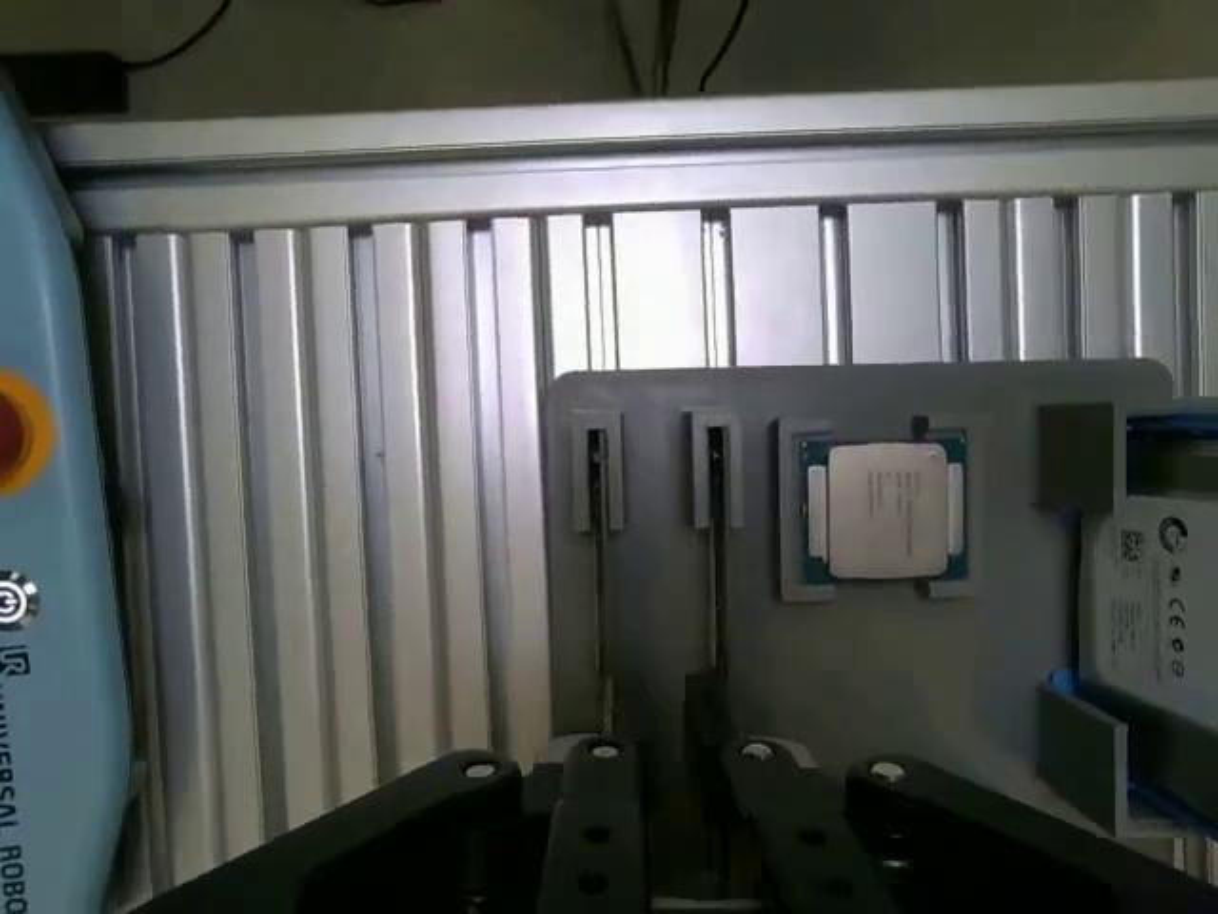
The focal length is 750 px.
Width-wise, the square silver processor chip comes in at 3.8 cm.
The square silver processor chip at (889, 490) lies at a distance from the grey parts holder at (882, 667) of about 6.1 cm.
The estimated depth of the square silver processor chip from the camera is 23.2 cm.
